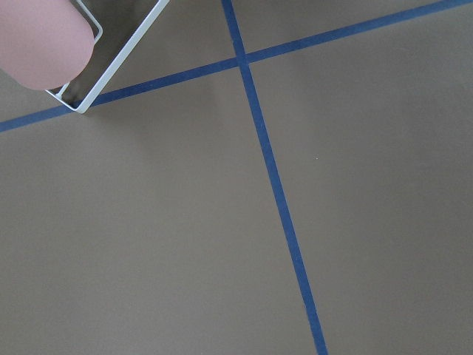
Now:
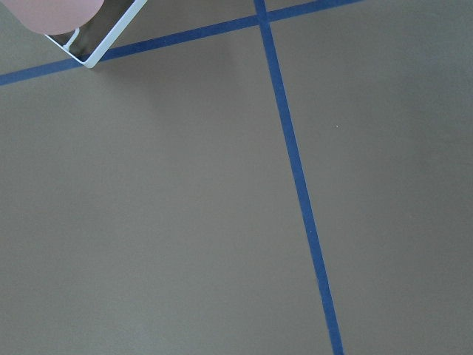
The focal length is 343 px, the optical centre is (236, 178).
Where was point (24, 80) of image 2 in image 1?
[21, 127]
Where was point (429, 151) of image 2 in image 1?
[406, 179]
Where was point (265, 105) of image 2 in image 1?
[248, 141]
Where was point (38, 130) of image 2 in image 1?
[35, 173]
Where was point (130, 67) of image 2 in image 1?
[119, 111]
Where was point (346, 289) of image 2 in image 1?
[333, 314]
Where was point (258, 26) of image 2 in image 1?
[238, 68]
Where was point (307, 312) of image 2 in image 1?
[296, 338]
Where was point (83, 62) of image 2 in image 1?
[75, 109]
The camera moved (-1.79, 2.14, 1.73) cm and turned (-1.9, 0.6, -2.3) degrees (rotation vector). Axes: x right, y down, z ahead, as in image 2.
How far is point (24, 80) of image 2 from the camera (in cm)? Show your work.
In image 1: (21, 127)
Lens distortion: small
With the camera's turn undone = (21, 127) rotated by (1.9, -0.6, 2.3) degrees = (17, 106)
Parallax in y = 106 - 80 = 26 px
Pixels from centre = 106 - 178 = -72 px
Depth = (focal length * move down - pixels from centre * move ahead) / parallax = (343 * 2.14 - (-72) * 1.73) / 26 = (734.02 - (-124.56)) / 26 = 858.58 / 26 = 33.0 cm
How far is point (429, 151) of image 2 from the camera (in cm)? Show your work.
In image 1: (406, 179)
Lens distortion: small
With the camera's turn undone = (406, 179) rotated by (1.9, -0.6, 2.3) degrees = (402, 174)
Parallax in x = 402 - 429 = -27 px
Pixels from centre = 402 - 236 = 166 px
Depth = (focal length * move right - pixels from centre * move ahead) / parallax = (343 * (-1.79) - 166 * 1.73) / (-27) = (-613.97 - 287.18) / (-27) = -901.15 / (-27) = 33.4 cm
